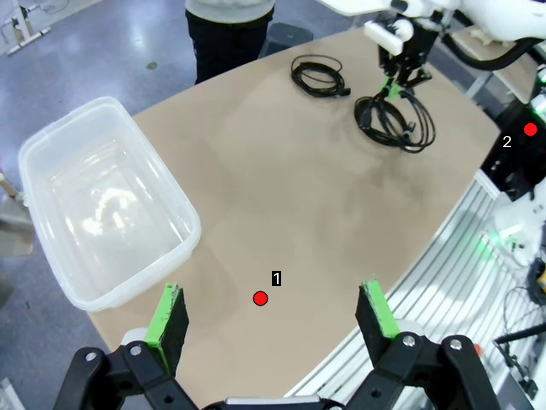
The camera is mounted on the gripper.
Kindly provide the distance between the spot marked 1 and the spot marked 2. around 195.2 cm
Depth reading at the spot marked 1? around 47.7 cm
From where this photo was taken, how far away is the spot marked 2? around 137.9 cm
